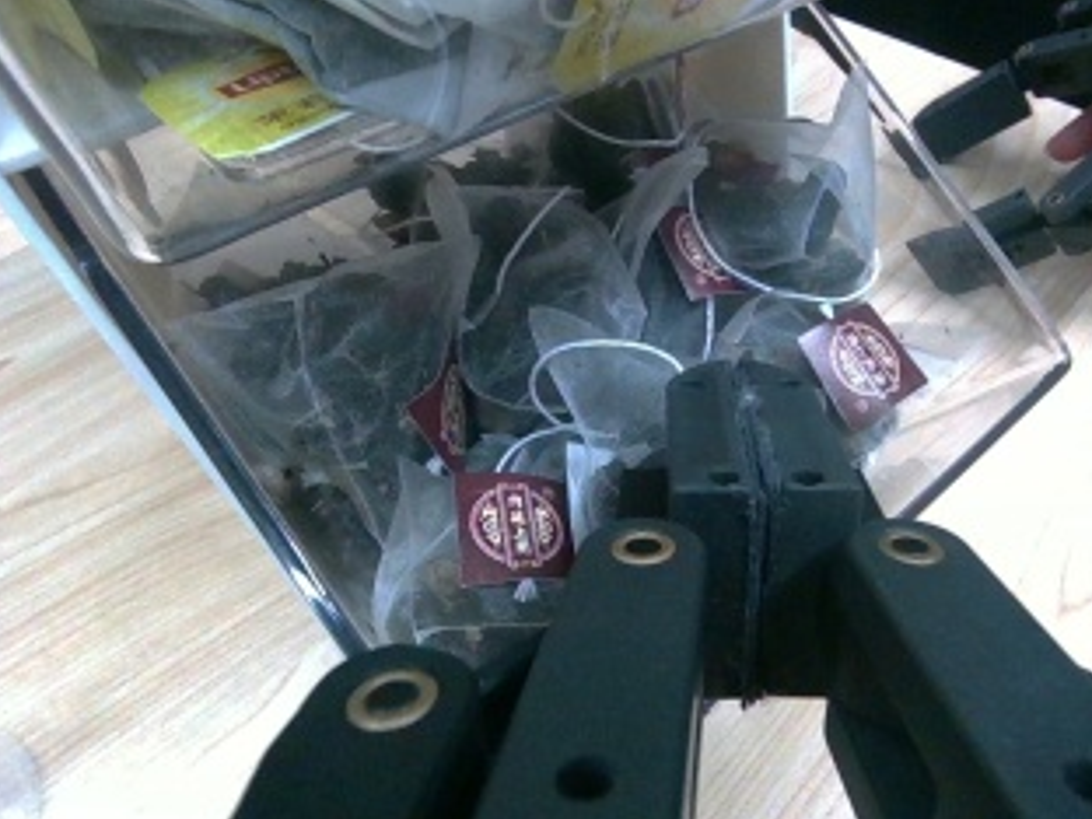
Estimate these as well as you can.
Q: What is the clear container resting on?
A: The clear container is on a light wood-grain surface.
Q: What width must the gripper clear to close on the small maroon tag at x=505, y=519? In inches, please.
A: 0.5 inches
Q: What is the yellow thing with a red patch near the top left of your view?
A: It is a yellow Lipton tea packet or label.
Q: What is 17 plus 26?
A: 43
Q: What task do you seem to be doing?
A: I seem to be reaching into a clear container, probably to pick up a tea bag.
